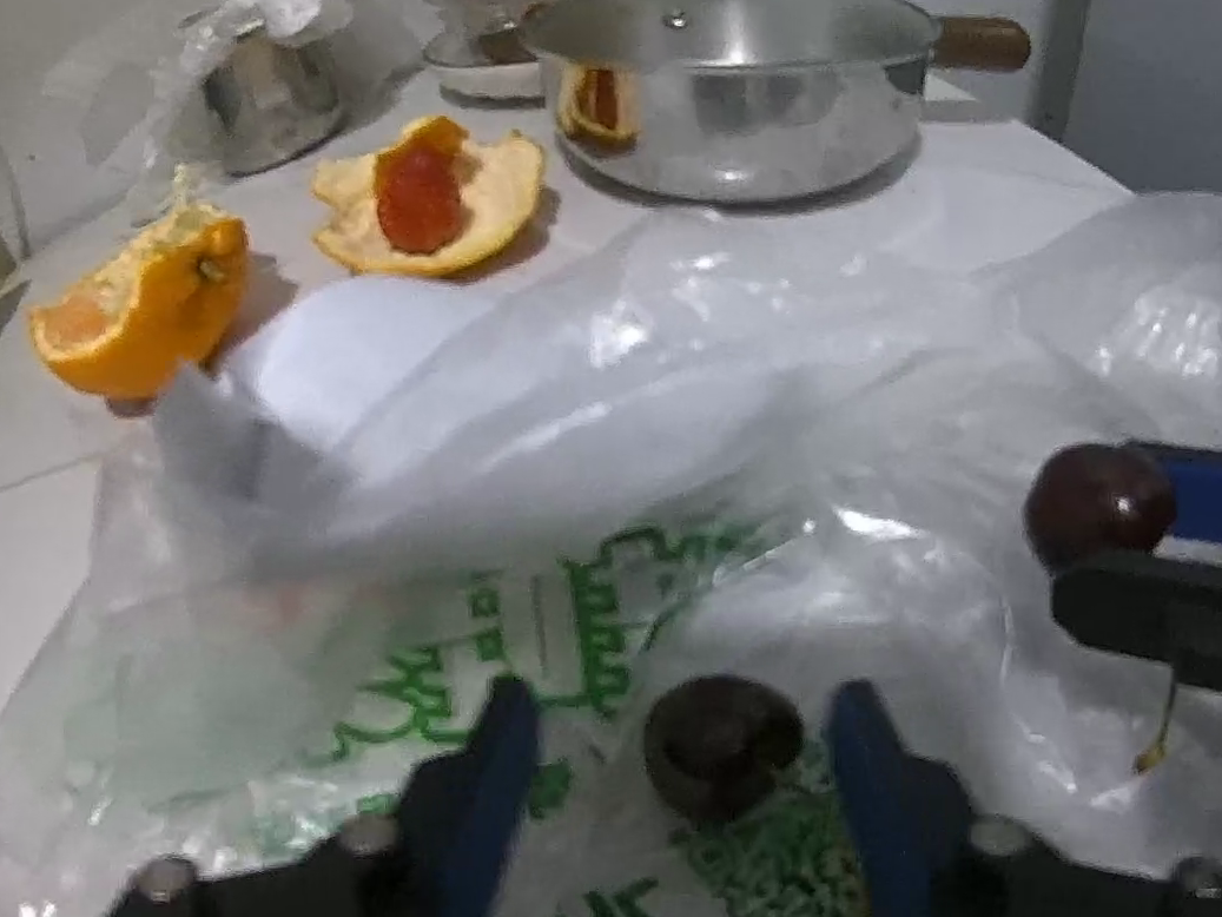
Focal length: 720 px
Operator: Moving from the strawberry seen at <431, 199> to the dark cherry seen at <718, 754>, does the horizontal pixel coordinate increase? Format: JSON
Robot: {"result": "yes"}
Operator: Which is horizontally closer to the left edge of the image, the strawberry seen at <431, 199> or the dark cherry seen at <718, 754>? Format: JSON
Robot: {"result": "the strawberry"}
